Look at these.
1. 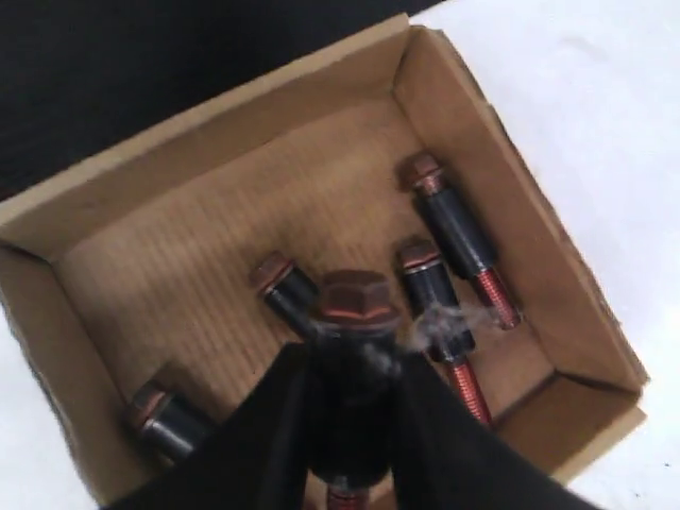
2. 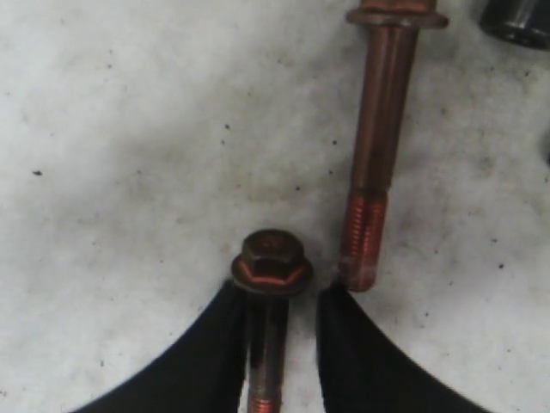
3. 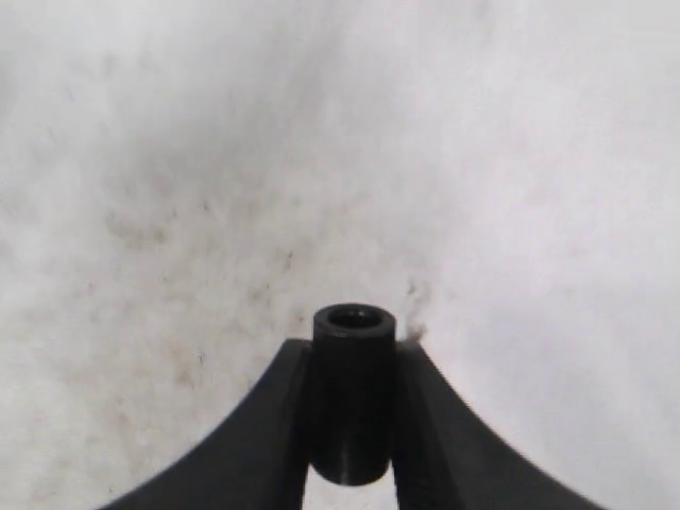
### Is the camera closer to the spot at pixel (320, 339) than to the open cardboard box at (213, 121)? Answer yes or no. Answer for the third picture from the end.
yes

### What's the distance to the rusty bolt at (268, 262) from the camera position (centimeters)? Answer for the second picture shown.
Along the camera's viewing axis, the rusty bolt at (268, 262) is 10.0 centimetres out.

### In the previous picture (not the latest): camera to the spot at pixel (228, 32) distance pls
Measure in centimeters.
From the lens, the spot at pixel (228, 32) is about 9.3 centimetres away.

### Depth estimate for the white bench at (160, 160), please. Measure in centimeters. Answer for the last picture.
The depth at the white bench at (160, 160) is 25.0 centimetres.

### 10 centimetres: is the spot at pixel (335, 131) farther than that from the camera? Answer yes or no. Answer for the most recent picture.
yes

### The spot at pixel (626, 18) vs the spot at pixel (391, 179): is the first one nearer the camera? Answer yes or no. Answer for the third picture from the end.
no

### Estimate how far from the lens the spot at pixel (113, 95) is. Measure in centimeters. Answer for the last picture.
The distance from the camera to the spot at pixel (113, 95) comes out to 24.6 centimetres.

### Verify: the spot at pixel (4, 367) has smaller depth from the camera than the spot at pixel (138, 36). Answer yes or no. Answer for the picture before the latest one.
no

